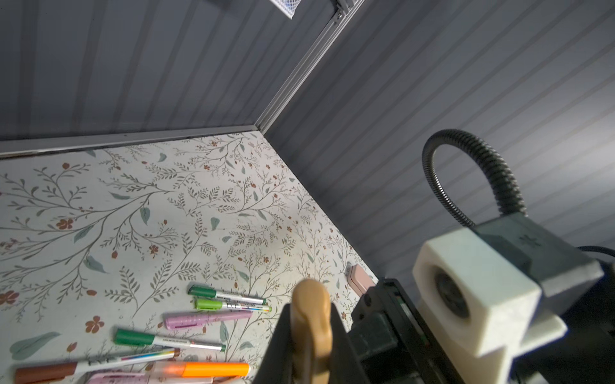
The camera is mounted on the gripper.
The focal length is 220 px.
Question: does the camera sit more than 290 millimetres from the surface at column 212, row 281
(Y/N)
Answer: Y

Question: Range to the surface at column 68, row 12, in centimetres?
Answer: 25.5

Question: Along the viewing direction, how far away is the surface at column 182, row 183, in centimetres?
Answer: 44.5

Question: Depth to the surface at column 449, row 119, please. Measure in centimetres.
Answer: 61.4

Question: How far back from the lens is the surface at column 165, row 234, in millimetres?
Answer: 368

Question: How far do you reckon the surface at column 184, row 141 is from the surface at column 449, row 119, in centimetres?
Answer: 70.9

